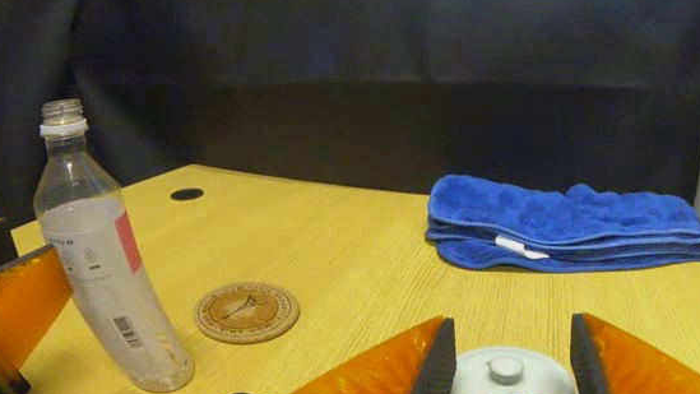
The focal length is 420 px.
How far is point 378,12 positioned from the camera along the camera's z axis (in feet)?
1.834

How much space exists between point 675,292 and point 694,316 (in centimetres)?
4.9

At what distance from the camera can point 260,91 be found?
0.675 metres

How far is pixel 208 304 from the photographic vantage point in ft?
1.125

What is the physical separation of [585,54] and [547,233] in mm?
295

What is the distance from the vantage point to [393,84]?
588 millimetres

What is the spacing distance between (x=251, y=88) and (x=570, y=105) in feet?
1.710

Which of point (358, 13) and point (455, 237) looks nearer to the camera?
point (455, 237)

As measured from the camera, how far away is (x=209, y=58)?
0.694 meters

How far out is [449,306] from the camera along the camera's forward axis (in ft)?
1.092

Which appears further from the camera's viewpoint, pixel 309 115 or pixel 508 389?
pixel 309 115

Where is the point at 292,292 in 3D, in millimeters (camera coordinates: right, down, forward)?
(-59, 99, 373)

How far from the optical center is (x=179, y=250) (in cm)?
46.2

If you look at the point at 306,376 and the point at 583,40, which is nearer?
the point at 306,376

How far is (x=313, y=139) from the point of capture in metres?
0.671

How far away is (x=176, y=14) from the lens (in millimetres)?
688

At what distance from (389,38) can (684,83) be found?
448mm

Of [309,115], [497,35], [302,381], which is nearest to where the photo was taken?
[302,381]

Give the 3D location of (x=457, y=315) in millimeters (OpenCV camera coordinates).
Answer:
(81, 112, 318)

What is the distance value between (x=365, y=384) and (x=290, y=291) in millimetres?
279

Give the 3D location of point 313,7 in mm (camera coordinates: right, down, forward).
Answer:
(-82, -331, 595)

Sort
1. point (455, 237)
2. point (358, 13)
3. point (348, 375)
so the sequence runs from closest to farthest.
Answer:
point (348, 375) → point (455, 237) → point (358, 13)

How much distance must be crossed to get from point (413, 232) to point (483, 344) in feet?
0.795
